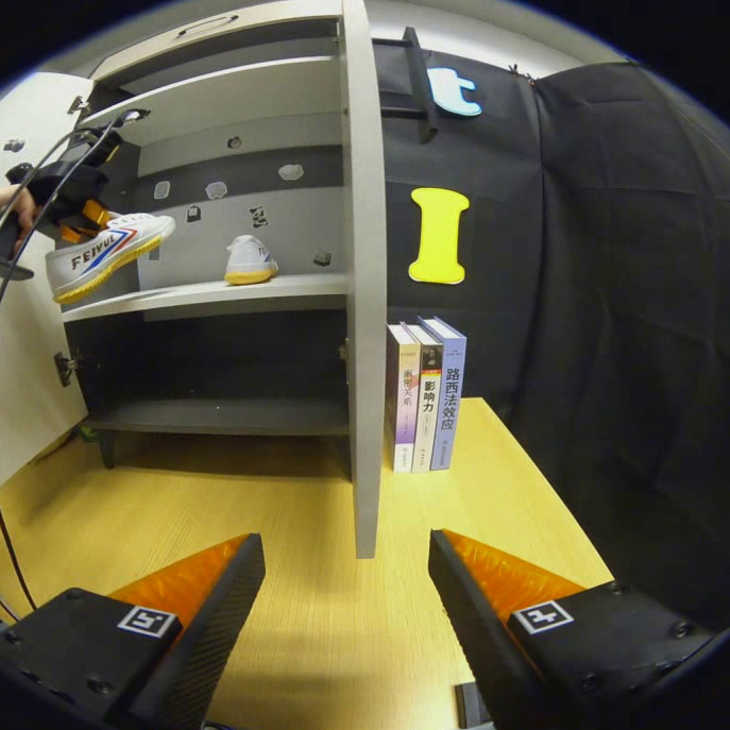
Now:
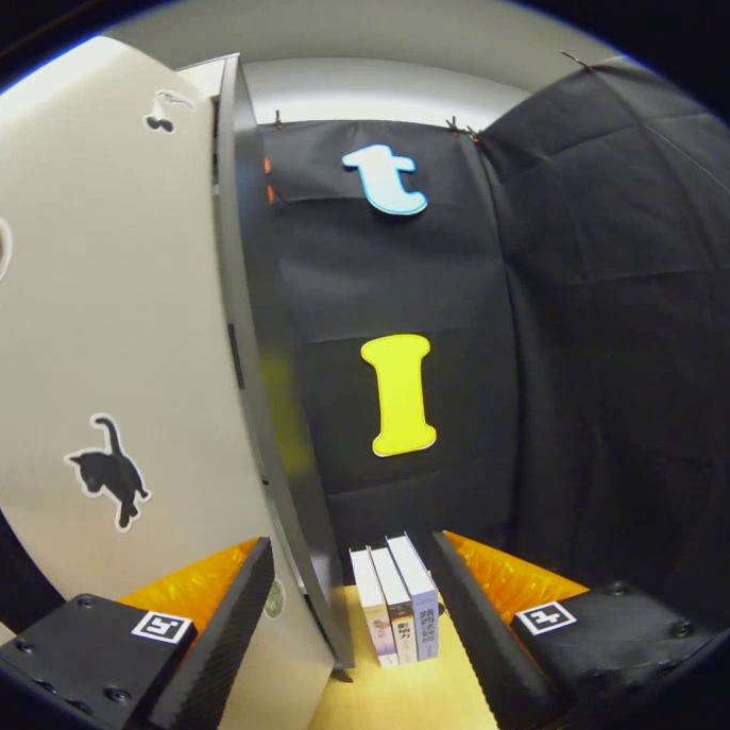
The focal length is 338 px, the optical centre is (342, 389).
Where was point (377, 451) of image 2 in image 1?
[413, 274]
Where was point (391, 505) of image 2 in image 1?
hidden
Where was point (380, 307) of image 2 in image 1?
[433, 169]
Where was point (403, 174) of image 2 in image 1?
[464, 90]
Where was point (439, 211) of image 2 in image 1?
[492, 120]
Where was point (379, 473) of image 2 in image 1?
[412, 297]
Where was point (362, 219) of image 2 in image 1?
[428, 111]
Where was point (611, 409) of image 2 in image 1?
[615, 283]
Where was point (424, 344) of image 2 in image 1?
[464, 201]
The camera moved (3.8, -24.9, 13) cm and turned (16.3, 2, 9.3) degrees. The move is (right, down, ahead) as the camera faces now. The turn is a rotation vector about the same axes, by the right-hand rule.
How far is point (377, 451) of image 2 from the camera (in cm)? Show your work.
Match in image 1: (413, 274)
Lens distortion: too large to triangulate
Estimated depth ≈ 69.4 cm
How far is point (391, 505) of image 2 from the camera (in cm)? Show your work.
Match in image 1: hidden, so can't triangulate
Estimated depth ≈ 71.5 cm
